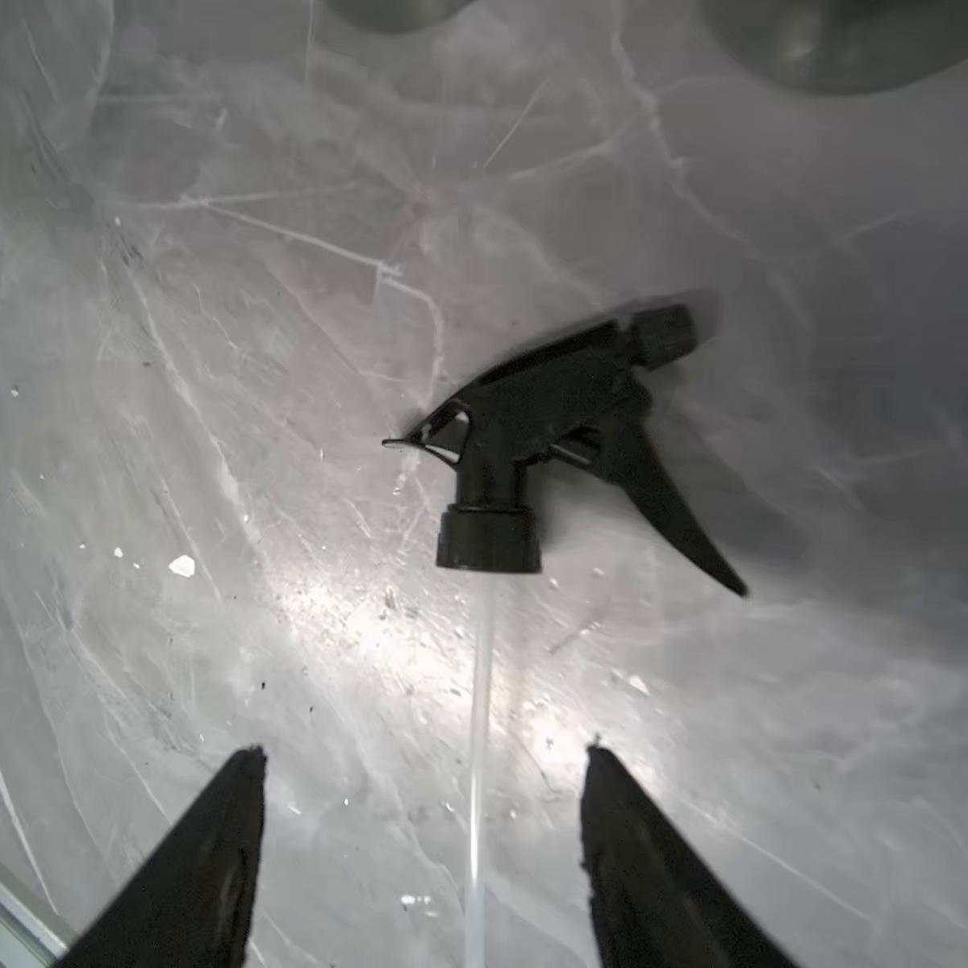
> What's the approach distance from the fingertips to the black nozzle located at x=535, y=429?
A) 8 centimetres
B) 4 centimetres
A
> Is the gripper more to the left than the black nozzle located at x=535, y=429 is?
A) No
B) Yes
B
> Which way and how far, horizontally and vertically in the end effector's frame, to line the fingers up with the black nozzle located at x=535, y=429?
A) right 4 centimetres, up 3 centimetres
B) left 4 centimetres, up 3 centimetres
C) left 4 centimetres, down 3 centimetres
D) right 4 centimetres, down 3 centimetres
A
